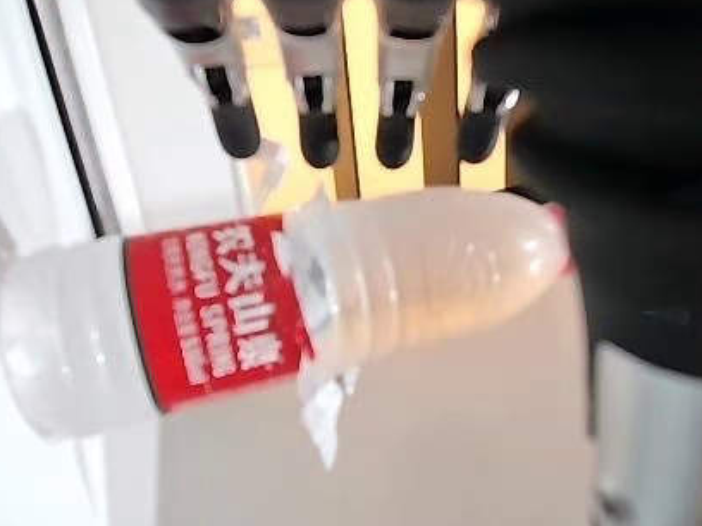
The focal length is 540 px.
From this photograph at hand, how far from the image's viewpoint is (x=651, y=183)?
57 mm

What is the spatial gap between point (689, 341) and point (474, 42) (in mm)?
45

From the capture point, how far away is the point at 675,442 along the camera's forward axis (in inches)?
2.60

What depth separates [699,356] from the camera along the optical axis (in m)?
0.06

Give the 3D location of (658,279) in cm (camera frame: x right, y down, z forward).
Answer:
(3.5, 0.2, 6.0)

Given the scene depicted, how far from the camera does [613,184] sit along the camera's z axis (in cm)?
6.0

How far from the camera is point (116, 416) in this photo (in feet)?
0.53

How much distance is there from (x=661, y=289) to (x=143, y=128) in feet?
1.73

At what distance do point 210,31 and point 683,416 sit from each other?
0.12 metres

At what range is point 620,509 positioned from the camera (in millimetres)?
76

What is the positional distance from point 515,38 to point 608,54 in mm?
11

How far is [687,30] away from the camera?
5.0 centimetres

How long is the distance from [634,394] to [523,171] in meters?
0.03

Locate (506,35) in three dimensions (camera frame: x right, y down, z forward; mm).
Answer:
(18, -25, 63)

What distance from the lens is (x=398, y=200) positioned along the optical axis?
0.18 m

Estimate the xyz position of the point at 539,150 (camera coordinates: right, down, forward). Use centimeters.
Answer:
(2.3, -1.3, 6.6)

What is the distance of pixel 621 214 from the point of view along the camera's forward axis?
60 mm
